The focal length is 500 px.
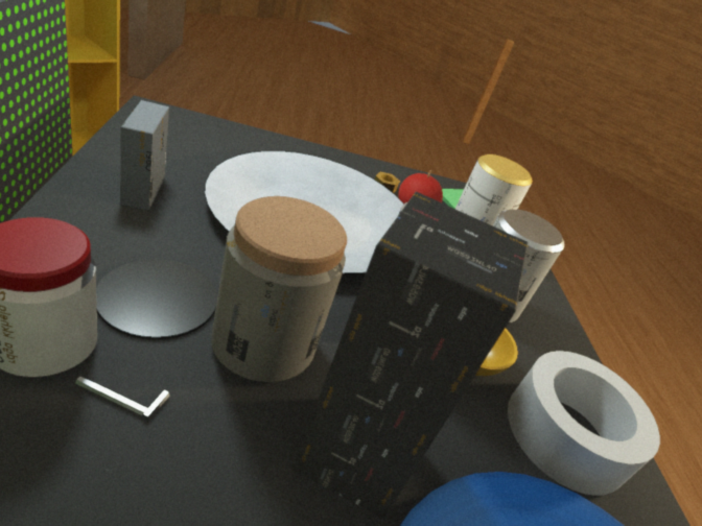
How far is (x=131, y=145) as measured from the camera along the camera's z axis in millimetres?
494

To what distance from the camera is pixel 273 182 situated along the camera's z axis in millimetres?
648

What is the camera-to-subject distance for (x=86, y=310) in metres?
0.347

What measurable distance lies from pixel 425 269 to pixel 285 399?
0.699 ft

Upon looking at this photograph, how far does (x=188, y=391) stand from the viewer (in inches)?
14.95

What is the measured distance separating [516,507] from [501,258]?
21.3 centimetres

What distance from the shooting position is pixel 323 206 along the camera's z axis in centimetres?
63.9

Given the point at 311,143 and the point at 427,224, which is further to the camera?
the point at 311,143

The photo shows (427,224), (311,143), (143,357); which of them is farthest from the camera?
(311,143)

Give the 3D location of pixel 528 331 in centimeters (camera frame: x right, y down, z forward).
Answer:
(20.0, 7.7, 55.5)

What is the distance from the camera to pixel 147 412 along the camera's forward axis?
0.352m

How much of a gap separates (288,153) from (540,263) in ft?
1.212

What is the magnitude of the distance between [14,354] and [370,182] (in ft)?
1.535

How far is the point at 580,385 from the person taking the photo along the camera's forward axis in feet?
1.514

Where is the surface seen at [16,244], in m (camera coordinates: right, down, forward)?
(-0.207, -0.011, 0.319)

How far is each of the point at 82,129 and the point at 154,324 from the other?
1.251 m

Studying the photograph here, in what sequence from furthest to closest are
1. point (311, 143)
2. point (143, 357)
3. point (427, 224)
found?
point (311, 143) → point (143, 357) → point (427, 224)

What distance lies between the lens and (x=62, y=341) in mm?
343

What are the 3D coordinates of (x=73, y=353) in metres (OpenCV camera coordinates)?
(-0.193, 0.063, 0.357)

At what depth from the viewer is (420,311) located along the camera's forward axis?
9.67 inches

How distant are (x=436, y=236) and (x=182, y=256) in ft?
1.043

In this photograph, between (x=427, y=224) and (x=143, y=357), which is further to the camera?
(x=143, y=357)
